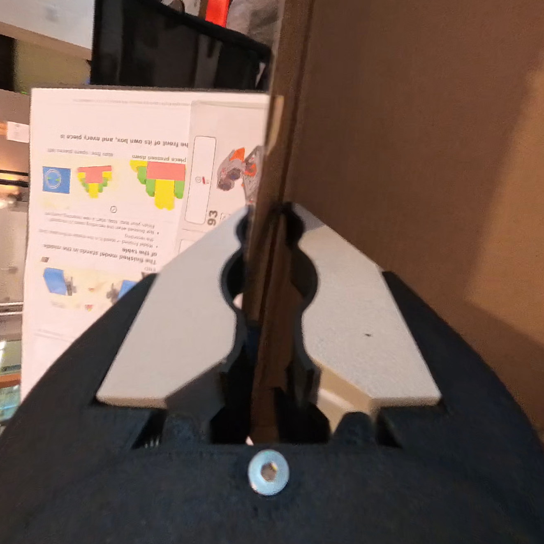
Operator: Which object, the spot at x=194, y=18 or the spot at x=235, y=311, has more distance to the camera? Return JSON.
Robot: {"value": "spot at x=194, y=18"}
Operator: How far does the camera sit from the spot at x=183, y=342 (inches)? Roughly is fine. Return JSON.
Robot: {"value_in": 3}
Operator: Can you tell how far the spot at x=534, y=273 is from the camera (inches)? Roughly is fine. Return JSON.
Robot: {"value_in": 7}
Operator: Determine whether the spot at x=383, y=8 is positioned farther from the camera than the spot at x=48, y=229. Return JSON.
Robot: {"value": false}
Operator: How far does the camera sit from the spot at x=524, y=1 (inches)? Roughly is fine. Return JSON.
Robot: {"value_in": 6}
Operator: Judging from the image, how far is the spot at x=183, y=342 from the spot at x=383, y=8 (inches)? Roughly is fine. Return JSON.
Robot: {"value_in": 6}
Operator: If I drew a straight line from the spot at x=194, y=18 to the spot at x=524, y=1, how long would it be (inches)? Roughly is fine. Return JSON.
Robot: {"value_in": 49}
